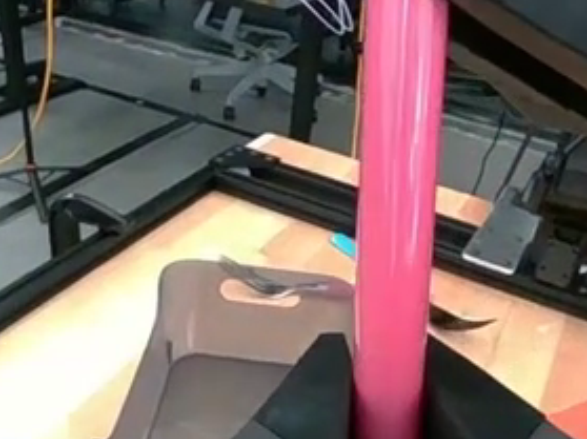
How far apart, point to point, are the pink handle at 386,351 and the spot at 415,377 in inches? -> 0.2 inches
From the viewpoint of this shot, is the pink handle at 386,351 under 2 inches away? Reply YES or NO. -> NO
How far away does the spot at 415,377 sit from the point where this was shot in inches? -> 3.3 inches
